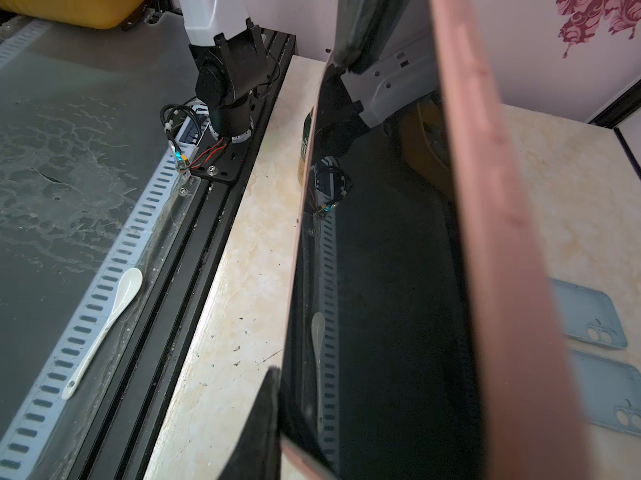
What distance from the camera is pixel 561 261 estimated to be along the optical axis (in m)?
0.432

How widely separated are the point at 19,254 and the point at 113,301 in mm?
130

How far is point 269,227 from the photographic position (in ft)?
1.223

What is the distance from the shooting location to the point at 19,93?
39.1 cm

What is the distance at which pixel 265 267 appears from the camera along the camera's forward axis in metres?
0.347

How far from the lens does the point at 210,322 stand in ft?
1.009

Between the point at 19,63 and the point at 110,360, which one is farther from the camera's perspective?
the point at 19,63

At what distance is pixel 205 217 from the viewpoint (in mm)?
361

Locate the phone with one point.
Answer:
(386, 291)

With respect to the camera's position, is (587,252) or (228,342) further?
(587,252)

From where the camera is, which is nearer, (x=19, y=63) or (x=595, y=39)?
(x=19, y=63)

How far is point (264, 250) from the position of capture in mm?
357

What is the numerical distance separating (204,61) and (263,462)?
0.365 metres

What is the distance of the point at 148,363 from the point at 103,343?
51 millimetres

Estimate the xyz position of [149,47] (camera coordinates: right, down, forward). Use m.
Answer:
(-0.336, -0.356, 0.490)

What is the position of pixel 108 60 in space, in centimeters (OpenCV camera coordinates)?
(-39.2, -31.1, 45.6)

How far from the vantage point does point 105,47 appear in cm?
47.0

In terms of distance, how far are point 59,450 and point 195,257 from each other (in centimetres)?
20.3
